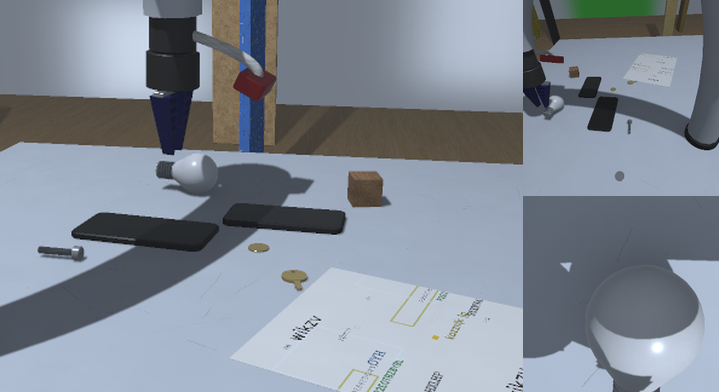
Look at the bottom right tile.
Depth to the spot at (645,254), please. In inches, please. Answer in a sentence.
In this image, the depth of the spot at (645,254) is roughly 5.9 inches.
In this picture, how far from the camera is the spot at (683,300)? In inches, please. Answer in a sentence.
Seen from the camera, the spot at (683,300) lies at a depth of 4.5 inches.
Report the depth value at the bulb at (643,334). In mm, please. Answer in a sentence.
Seen from the camera, the bulb at (643,334) lies at a depth of 108 millimeters.
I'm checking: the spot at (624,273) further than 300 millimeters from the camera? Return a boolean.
False
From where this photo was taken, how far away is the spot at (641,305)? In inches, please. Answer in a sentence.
Relative to the camera, the spot at (641,305) sits at a depth of 4.3 inches.
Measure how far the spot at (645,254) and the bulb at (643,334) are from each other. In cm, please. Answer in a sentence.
As the crow flies, the spot at (645,254) to the bulb at (643,334) is 5.6 centimeters.
